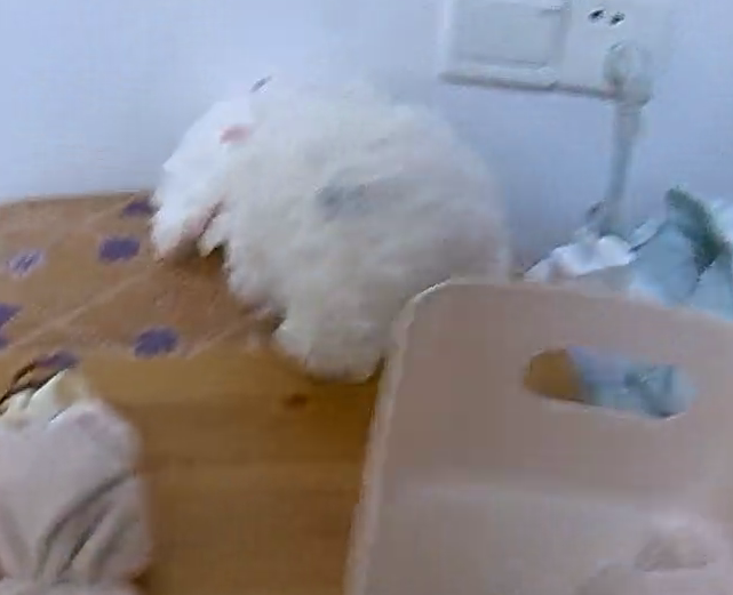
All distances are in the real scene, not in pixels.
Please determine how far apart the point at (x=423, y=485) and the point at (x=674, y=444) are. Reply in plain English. Taking depth into account, the point at (x=423, y=485) and the point at (x=674, y=444) are 123 mm apart.
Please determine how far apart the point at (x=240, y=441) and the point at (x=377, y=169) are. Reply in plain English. Taking depth into account, the point at (x=240, y=441) and the point at (x=377, y=169) are 155 mm apart.
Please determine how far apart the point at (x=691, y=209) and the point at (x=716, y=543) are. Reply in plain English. Taking depth into account, the point at (x=691, y=209) and the point at (x=716, y=543) are 321 mm apart.
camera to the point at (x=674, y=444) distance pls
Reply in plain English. The point at (x=674, y=444) is at a depth of 384 mm.
